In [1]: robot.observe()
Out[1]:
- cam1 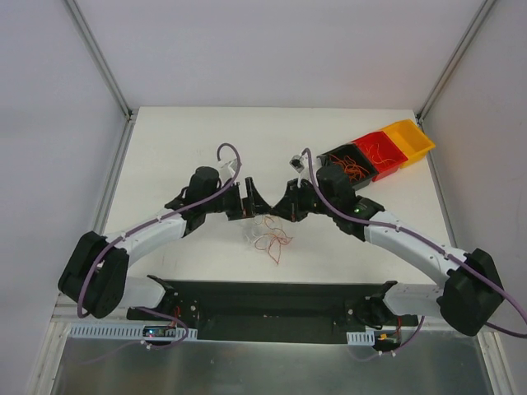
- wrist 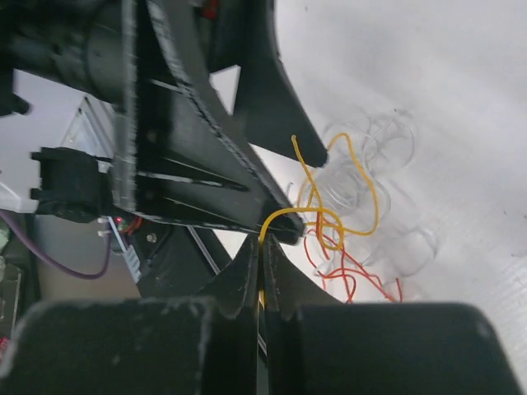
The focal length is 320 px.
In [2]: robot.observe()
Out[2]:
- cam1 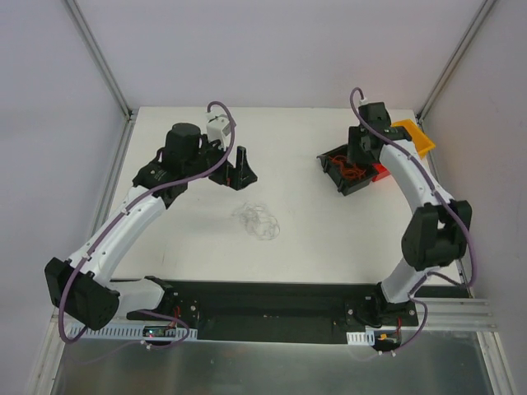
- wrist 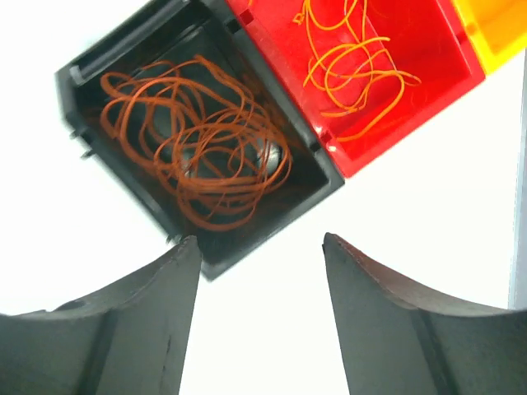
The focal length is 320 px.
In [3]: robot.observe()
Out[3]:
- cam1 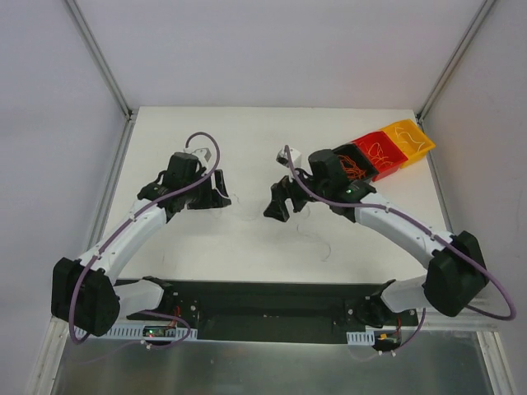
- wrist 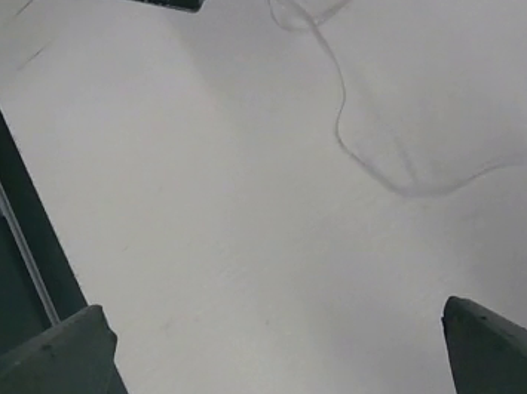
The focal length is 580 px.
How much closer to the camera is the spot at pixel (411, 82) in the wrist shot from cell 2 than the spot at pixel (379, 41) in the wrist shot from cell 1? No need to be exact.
6 cm
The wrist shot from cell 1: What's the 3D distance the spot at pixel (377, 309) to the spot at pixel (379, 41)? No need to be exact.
34 cm
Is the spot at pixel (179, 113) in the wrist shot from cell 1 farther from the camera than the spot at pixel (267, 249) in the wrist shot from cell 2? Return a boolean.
false
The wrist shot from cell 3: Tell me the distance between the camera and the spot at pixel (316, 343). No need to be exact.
31 cm
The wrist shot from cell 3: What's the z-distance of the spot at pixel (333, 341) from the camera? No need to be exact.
30 cm
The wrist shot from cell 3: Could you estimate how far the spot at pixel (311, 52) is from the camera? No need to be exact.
34 cm
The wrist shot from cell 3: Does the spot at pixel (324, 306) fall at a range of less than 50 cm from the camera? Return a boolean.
true
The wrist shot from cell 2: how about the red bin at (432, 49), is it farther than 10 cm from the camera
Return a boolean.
true
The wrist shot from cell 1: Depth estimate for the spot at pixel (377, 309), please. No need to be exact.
3 cm
